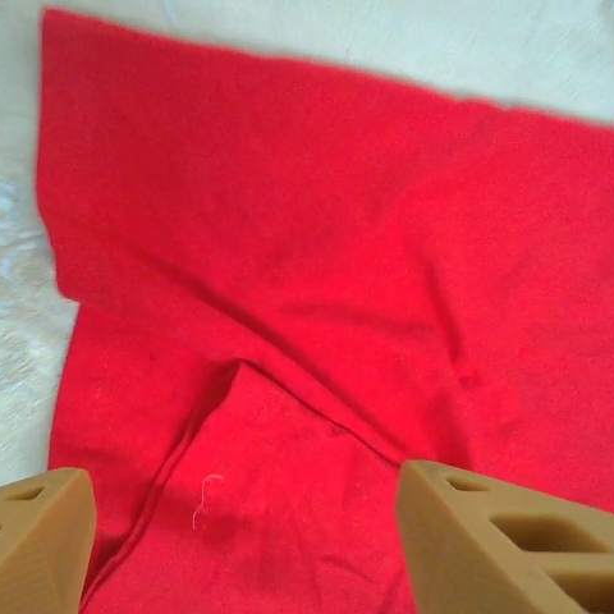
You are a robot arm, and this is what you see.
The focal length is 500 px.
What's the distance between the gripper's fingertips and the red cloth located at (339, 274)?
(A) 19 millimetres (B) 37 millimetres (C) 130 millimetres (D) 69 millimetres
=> C
